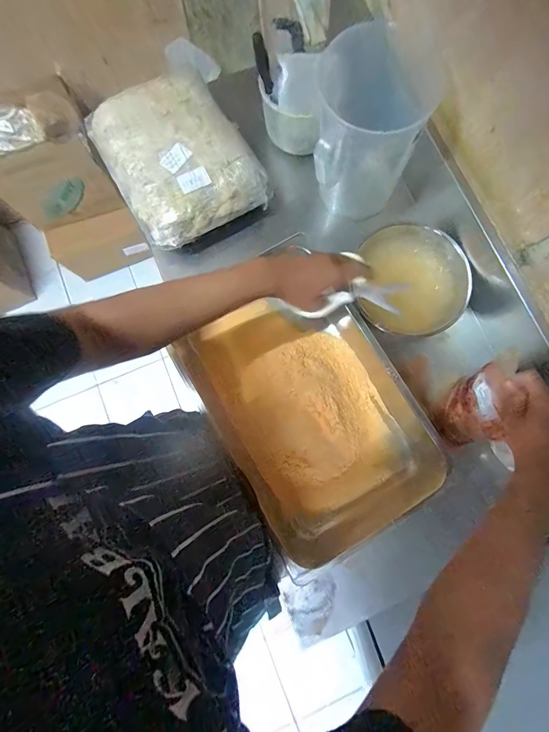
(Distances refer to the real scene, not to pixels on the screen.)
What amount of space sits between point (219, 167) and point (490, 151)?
489 millimetres

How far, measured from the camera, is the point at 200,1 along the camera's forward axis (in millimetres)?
1093

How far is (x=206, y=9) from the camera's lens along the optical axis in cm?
112.2

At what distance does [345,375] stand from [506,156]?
451mm

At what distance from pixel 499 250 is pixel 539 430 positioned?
1.145 feet

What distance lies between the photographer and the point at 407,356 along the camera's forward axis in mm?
735

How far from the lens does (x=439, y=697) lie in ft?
1.011

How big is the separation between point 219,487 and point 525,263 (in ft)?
1.937

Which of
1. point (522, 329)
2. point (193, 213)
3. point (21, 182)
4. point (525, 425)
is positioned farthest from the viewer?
point (21, 182)

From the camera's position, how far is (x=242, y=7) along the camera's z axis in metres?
1.135

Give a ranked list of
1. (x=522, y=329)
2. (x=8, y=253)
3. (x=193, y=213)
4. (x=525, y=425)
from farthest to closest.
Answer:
(x=8, y=253) → (x=193, y=213) → (x=522, y=329) → (x=525, y=425)

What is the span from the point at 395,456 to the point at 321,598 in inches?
11.53

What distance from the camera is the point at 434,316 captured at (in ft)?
2.301

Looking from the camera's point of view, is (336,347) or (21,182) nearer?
(336,347)

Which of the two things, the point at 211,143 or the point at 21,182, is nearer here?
the point at 211,143

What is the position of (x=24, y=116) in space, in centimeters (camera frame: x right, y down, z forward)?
(-83.8, -84.4, 122.1)

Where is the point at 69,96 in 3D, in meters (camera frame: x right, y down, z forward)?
(-0.681, -0.905, 1.194)

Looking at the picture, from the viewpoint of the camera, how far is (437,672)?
1.060 ft

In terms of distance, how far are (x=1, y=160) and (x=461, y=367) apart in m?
1.507

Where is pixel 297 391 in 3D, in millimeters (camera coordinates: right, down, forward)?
(44, 45, 634)

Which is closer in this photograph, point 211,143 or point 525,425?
point 525,425

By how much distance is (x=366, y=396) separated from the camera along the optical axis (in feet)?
2.245

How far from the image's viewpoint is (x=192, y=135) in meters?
0.711
